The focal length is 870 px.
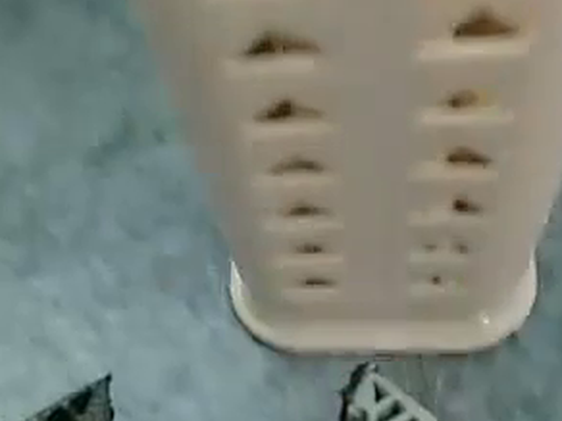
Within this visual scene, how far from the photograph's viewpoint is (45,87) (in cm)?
25.5

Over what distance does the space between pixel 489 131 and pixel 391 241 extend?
3.6cm

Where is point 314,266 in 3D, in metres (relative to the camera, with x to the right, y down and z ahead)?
(0.007, 0.011, 0.180)

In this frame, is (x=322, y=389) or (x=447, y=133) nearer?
(x=447, y=133)

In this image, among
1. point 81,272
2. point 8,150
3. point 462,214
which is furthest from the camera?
point 8,150

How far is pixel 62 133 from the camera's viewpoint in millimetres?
246

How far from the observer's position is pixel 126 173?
237 mm

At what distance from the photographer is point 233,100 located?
5.37 inches

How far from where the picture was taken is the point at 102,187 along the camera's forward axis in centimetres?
23.5

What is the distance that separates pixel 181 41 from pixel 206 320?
9.9 cm

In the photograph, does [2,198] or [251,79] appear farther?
[2,198]

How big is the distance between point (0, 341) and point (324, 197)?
0.337 ft

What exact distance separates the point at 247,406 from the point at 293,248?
0.151 feet

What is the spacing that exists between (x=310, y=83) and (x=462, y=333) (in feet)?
0.295

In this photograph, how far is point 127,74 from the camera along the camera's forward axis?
10.01 inches

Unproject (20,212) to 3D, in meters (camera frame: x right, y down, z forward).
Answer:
(-0.072, 0.000, 0.234)

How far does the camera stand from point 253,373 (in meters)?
0.203

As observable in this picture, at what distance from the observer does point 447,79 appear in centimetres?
13.2

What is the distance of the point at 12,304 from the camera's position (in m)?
0.220

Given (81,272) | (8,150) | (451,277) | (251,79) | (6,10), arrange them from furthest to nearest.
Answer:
(6,10)
(8,150)
(81,272)
(451,277)
(251,79)

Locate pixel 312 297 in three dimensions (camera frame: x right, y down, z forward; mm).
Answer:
(7, 19, 192)

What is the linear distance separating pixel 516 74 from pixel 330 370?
93 mm

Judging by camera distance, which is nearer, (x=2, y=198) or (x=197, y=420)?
(x=197, y=420)
